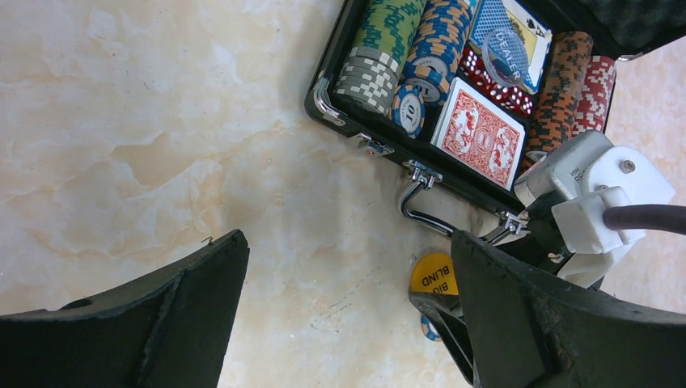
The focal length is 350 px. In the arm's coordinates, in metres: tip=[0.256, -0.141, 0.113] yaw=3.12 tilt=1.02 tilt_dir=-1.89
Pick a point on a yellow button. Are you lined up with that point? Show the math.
Yellow button: at (434, 280)
Spot straight below the gripper: (284, 232)
Offset right in the picture ≈ 0.128 m
Offset up in the picture ≈ -0.041 m
Picture right, in the arm's axes = (cos(yaw), sin(yaw)) = (cos(3.12), sin(3.12)) = (-1.000, 0.022)
Picture up, in the arm's axes = (-sin(yaw), cos(yaw)) = (-0.022, -1.000)
Move = offset right × picture right + offset up × picture up = 0.128 × (-1.000, 0.022) + (-0.041) × (-0.022, -1.000) = (-0.127, 0.044) m
New position = tip + move = (0.256, -0.141) + (-0.127, 0.044) = (0.129, -0.097) m
Length of the move = √((-0.127)² + 0.044²) = 0.134 m
Lined up (within 0.02 m)? 0.134 ≥ 0.02, so no
